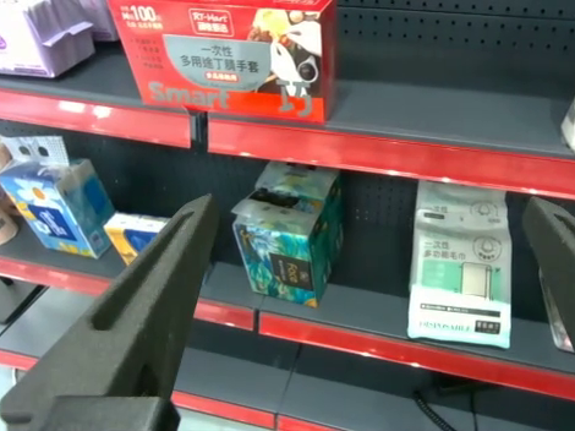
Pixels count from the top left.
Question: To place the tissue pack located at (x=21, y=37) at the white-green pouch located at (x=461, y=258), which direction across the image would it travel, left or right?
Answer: Right.

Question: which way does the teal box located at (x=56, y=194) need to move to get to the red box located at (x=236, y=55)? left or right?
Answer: Right.

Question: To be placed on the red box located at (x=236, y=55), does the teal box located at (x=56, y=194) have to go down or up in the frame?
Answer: Up.

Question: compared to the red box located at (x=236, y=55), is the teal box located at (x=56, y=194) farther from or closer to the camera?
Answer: Farther.

